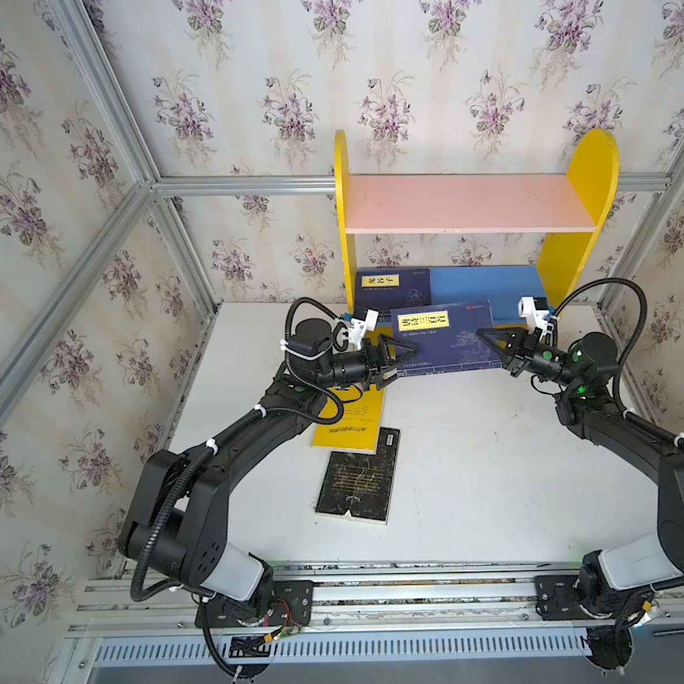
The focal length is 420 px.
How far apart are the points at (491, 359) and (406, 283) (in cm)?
37.3
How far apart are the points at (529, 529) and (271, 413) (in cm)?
58.4
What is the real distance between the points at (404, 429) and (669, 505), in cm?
58.5
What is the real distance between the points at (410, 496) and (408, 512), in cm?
3.4
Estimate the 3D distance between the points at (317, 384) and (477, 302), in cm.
32.8
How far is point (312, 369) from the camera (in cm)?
65.4
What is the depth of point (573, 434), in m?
0.689
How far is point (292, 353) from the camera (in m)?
0.640
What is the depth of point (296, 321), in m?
0.661
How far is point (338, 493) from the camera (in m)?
0.856
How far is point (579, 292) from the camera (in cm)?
75.0
